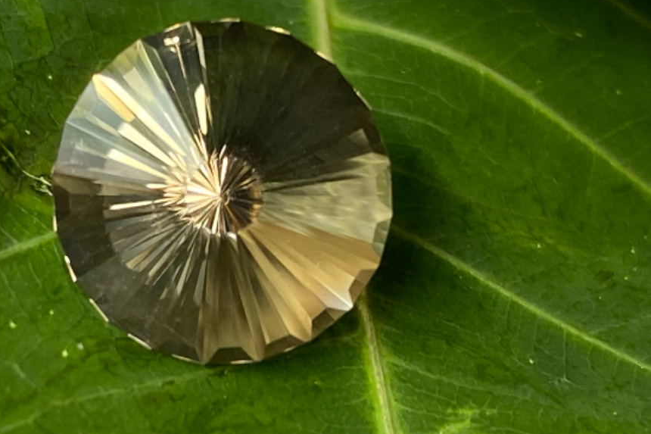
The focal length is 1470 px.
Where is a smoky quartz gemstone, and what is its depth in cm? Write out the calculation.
Location: (221, 192)
Edges: (149, 36), (295, 345)
Size in the image = sqrt((295 - 149)**2 + (345 - 36)**2) = 342 px
Actual size ~ 1.5 cm
Distance from the camera = focal length * actual size / size in the image = 1470 * 1.5 / 342 = 6.4 cm
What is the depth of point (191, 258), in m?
0.063
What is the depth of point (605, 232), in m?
0.072
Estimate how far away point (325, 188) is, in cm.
6.3
